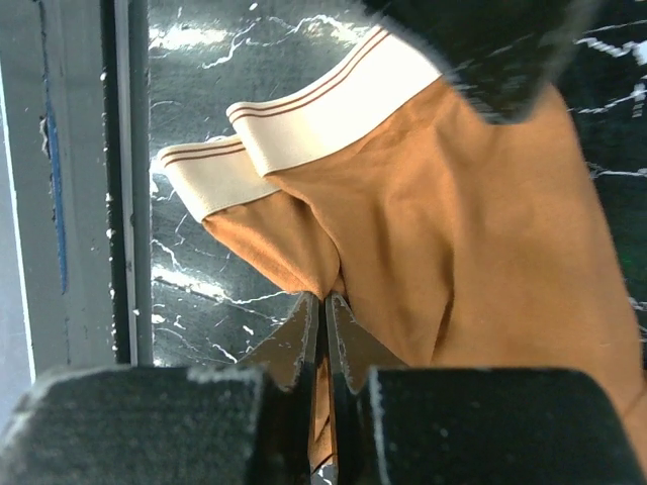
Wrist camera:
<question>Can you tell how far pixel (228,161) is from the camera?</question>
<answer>16.5 centimeters</answer>
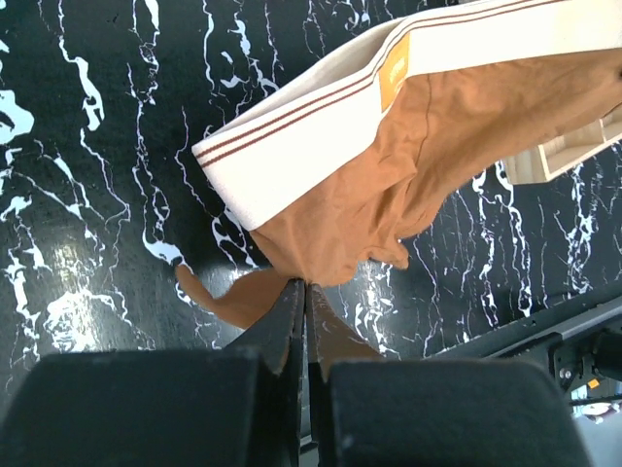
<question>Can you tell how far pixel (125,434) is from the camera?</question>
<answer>3.0 centimeters</answer>
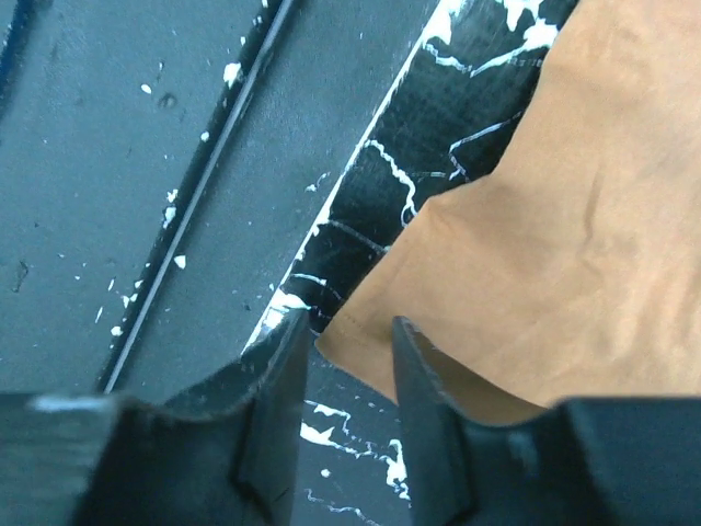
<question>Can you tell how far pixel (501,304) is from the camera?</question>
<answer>14.8 centimeters</answer>
